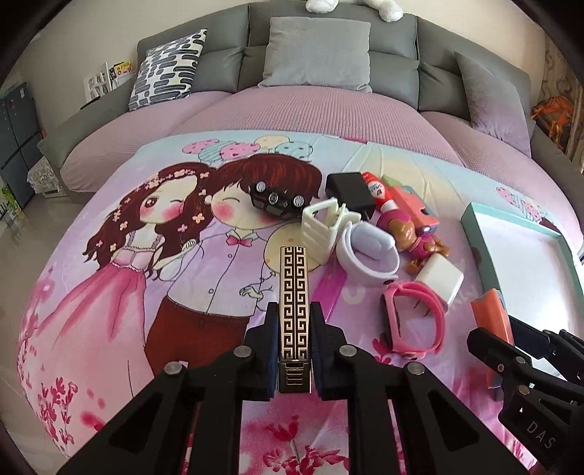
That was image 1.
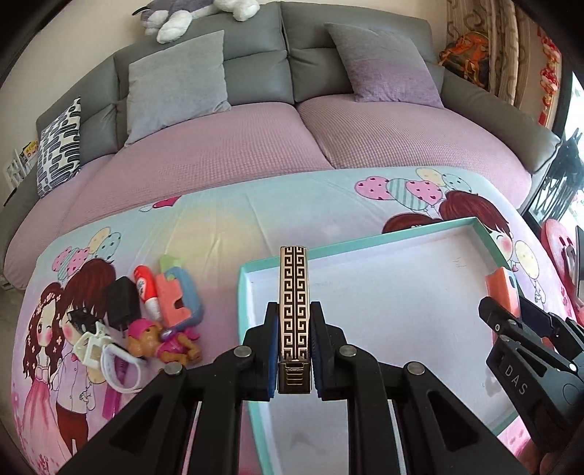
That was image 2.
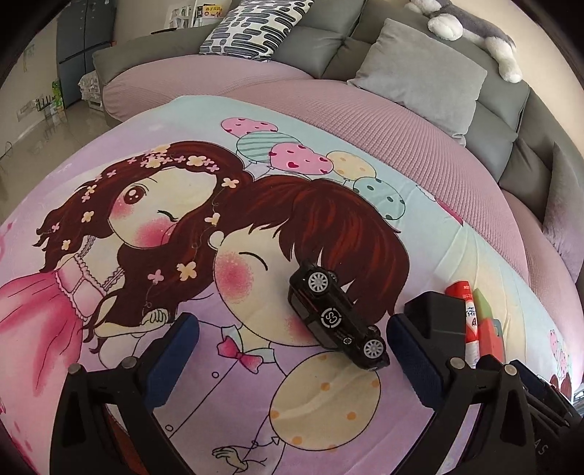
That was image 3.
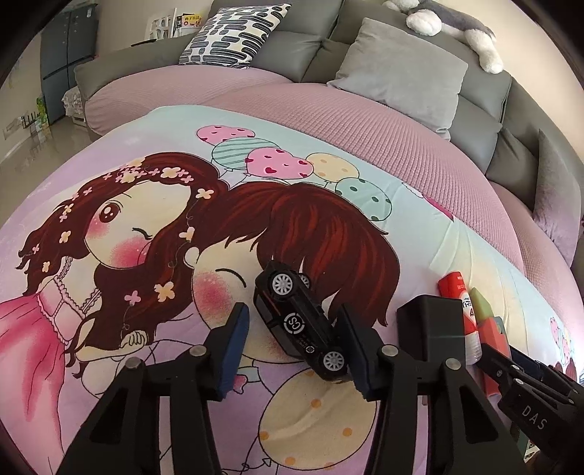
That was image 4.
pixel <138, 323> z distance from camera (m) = 0.10
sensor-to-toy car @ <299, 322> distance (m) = 0.10
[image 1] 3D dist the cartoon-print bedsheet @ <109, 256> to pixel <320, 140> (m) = 0.36
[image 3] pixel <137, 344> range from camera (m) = 0.10
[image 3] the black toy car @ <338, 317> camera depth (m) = 0.10
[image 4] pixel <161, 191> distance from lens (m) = 0.15
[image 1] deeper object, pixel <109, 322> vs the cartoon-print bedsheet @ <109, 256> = cartoon-print bedsheet @ <109, 256>
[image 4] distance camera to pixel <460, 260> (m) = 0.18
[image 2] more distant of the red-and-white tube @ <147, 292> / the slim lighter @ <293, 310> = red-and-white tube
